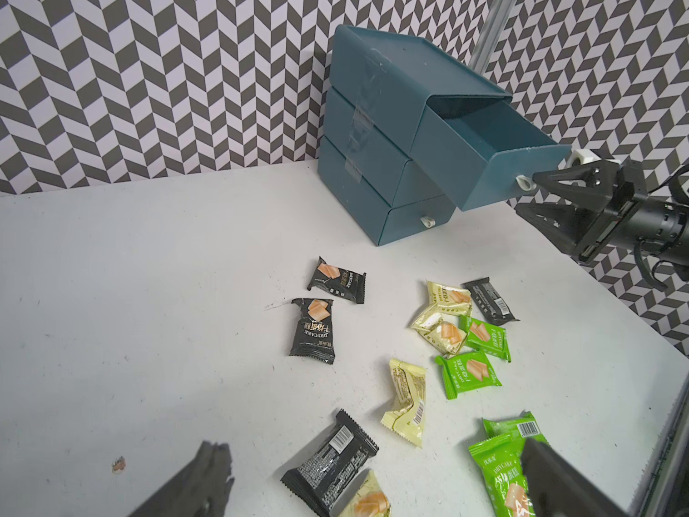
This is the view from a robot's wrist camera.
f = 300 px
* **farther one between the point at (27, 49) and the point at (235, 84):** point at (235, 84)
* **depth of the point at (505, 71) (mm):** 735
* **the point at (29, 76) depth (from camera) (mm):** 366
